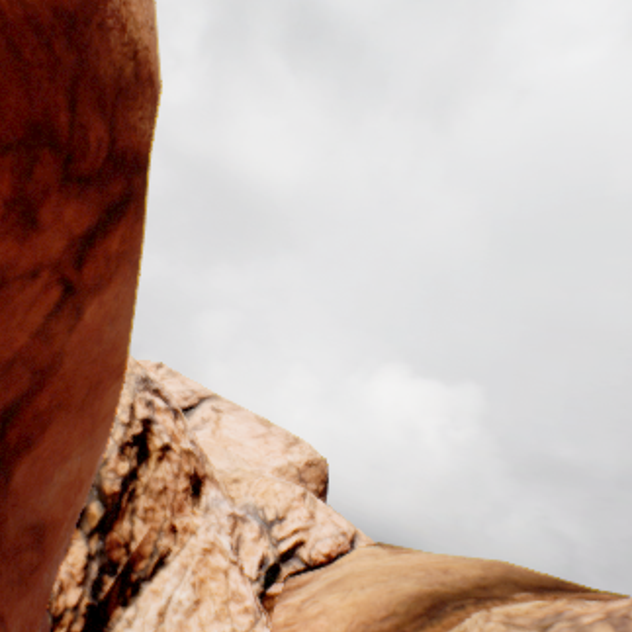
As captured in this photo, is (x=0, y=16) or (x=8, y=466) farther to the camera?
(x=8, y=466)

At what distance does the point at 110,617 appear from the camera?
26.3 meters

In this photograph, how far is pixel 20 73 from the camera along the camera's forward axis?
4.07 metres

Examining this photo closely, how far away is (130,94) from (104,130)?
545 mm

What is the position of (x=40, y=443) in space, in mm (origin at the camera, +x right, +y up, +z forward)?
(-2530, -1149, 5708)

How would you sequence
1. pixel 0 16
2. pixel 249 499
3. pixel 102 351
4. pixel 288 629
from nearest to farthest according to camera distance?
pixel 0 16 < pixel 288 629 < pixel 102 351 < pixel 249 499

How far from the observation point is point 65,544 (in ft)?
22.8

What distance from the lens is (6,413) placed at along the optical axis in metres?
5.08

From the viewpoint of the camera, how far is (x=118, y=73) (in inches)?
204

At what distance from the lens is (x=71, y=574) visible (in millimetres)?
24173

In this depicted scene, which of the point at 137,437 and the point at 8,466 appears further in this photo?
the point at 137,437

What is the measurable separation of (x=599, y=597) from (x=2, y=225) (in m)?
5.84

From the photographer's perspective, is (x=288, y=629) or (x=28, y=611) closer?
(x=288, y=629)

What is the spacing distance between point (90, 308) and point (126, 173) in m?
1.28

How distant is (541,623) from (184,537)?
28783 mm

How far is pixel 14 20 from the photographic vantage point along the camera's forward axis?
395 cm

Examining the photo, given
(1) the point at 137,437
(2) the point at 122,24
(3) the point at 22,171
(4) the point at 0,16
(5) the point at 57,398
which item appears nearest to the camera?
(4) the point at 0,16

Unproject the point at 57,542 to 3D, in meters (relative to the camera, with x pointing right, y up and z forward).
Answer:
(-2.72, -2.37, 6.60)

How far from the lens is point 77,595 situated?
954 inches

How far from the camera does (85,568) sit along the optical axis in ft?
81.7

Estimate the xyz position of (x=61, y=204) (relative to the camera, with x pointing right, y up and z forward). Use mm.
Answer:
(-2001, 883, 4835)

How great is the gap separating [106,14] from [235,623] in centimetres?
3070

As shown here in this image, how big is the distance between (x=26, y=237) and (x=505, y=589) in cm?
466
